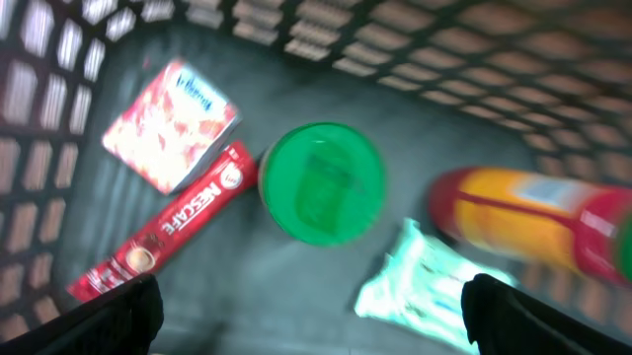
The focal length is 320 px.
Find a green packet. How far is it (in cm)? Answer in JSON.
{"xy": [409, 297], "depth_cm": 25.4}
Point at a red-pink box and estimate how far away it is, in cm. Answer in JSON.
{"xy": [165, 137], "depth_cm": 20.5}
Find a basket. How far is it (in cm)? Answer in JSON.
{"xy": [512, 64], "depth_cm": 17.6}
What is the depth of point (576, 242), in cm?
15.1
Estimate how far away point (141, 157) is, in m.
0.202
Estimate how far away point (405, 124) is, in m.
0.266
